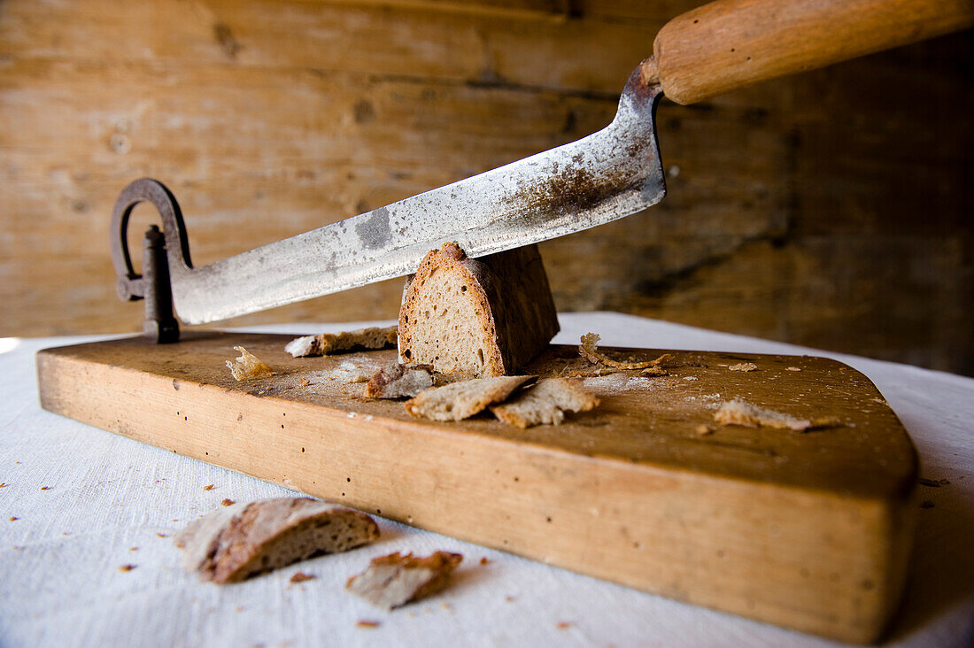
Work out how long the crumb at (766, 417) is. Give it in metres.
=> It measures roughly 0.047 meters.
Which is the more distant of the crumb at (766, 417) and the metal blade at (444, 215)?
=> The metal blade is deeper.
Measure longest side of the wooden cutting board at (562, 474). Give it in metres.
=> Probably 0.322 meters.
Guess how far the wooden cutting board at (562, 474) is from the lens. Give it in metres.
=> It's 0.249 meters away.
